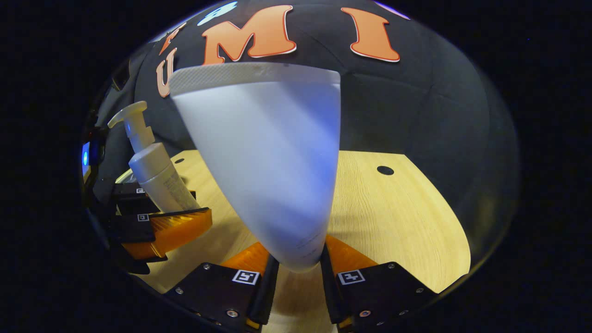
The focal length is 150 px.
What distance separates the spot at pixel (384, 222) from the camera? About 22.9cm.
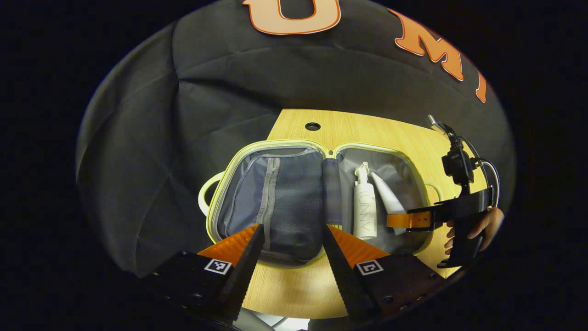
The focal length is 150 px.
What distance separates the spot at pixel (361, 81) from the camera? About 38.3cm.
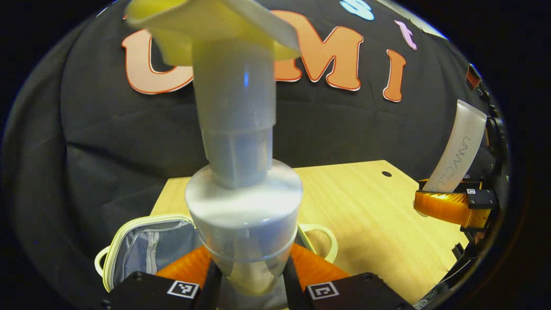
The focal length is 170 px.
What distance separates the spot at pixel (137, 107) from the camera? About 38.6cm.
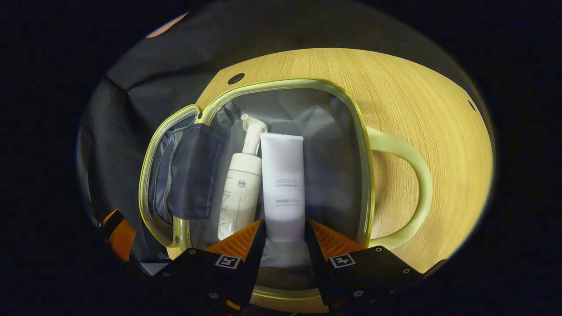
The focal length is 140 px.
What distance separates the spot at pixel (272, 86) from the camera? About 15.9cm.
